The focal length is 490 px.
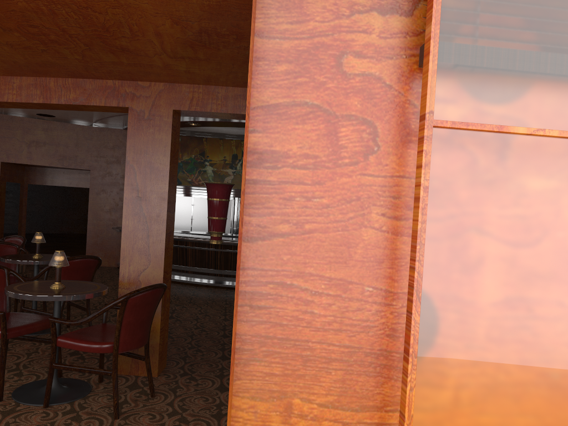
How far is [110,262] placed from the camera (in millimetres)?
12671

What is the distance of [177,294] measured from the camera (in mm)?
9388

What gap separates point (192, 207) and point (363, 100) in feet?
40.4

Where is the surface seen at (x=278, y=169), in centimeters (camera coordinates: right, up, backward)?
(-2, 13, -130)

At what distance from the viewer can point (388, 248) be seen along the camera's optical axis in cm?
132

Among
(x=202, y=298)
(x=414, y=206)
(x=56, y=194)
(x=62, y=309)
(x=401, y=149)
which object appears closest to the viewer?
(x=414, y=206)

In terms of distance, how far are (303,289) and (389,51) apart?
26.5 inches

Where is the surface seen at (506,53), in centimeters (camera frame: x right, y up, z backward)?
(56, 42, -123)

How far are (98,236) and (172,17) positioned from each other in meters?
11.1

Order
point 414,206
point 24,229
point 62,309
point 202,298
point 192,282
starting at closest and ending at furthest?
1. point 414,206
2. point 62,309
3. point 202,298
4. point 192,282
5. point 24,229

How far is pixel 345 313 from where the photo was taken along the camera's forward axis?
1.32 metres

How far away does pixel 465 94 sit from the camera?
122 centimetres

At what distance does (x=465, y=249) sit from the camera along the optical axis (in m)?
1.23

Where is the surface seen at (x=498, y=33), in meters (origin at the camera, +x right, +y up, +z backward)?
(0.54, 0.47, -1.23)

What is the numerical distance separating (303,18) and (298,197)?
47 centimetres

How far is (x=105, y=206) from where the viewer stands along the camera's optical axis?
12622 millimetres

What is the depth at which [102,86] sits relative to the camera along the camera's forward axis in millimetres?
3761

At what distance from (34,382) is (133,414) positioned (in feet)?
3.01

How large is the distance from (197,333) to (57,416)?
2181 mm

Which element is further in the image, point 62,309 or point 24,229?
point 24,229

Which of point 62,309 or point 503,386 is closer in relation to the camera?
point 503,386

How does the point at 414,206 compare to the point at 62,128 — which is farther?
the point at 62,128

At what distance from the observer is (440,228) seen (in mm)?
1227
